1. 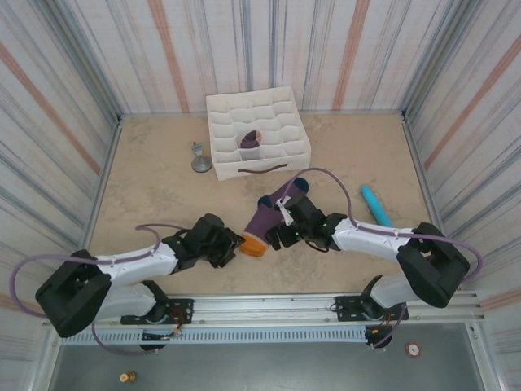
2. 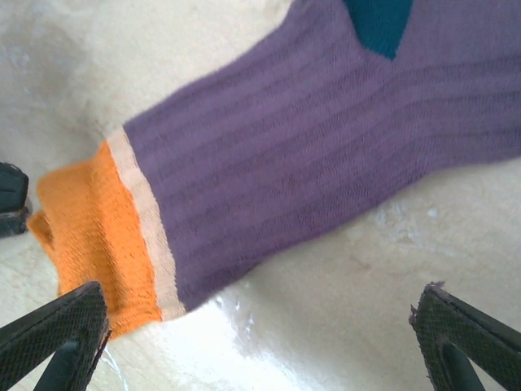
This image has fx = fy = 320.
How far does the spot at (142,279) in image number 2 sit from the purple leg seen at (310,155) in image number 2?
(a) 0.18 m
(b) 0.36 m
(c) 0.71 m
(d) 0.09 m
d
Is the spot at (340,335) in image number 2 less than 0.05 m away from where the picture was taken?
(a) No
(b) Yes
a
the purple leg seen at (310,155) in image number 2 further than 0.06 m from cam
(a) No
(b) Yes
b
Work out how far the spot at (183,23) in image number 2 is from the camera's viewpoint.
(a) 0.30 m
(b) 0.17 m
b
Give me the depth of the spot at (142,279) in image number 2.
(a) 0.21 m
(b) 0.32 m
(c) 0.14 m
c
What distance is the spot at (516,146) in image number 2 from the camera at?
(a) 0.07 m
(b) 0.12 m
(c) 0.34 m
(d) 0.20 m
b
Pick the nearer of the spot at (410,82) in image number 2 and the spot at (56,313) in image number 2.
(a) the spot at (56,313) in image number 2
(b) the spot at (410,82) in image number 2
a
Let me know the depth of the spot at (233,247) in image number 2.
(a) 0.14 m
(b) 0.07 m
a
